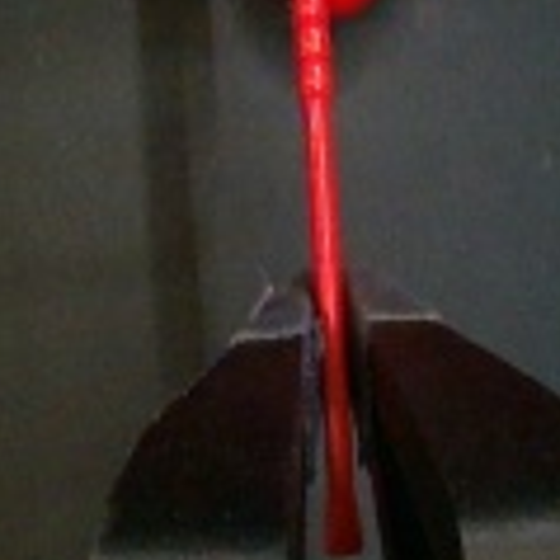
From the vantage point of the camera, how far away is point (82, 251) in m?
0.231

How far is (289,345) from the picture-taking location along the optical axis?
0.360 feet

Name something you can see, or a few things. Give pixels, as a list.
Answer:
- knife (312, 91)

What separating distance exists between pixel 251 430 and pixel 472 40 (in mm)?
188

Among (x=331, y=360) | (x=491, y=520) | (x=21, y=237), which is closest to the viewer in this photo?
(x=491, y=520)

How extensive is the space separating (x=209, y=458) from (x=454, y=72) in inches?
7.39

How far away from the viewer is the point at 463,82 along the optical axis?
24.6 centimetres

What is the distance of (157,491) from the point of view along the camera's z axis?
79 mm

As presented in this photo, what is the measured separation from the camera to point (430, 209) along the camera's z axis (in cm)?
24.3

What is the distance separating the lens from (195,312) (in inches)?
9.24

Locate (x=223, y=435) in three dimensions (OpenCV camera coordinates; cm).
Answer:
(-0.7, 1.4, 8.8)

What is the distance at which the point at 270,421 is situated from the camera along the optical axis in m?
0.091

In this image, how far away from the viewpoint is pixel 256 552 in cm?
7.3

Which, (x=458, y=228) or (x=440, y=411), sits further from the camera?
(x=458, y=228)

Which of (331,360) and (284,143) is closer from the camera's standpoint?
(331,360)

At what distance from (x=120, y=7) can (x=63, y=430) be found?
10.1cm

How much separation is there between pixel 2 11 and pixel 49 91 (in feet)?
0.080

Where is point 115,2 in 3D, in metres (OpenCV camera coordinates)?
(-0.053, -0.067, 0.235)
